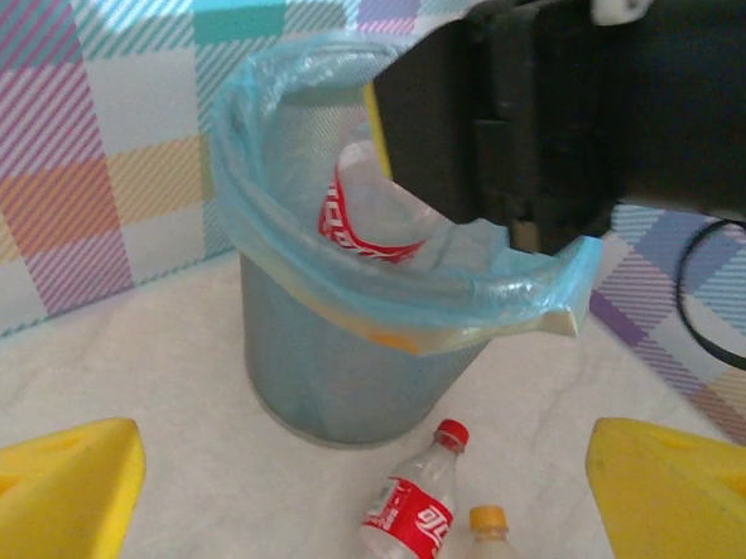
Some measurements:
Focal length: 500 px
The off-center distance of the red-capped bottle near (409, 502) from the gripper centerline is 38 mm right.
In the gripper's frame, the red-capped bottle near (409, 502) sits relative to its pointing line, up or down, at 274 mm down.
Looking down the gripper's axis, the fingertips are behind the red-capped bottle near (409, 502) by 198 mm.
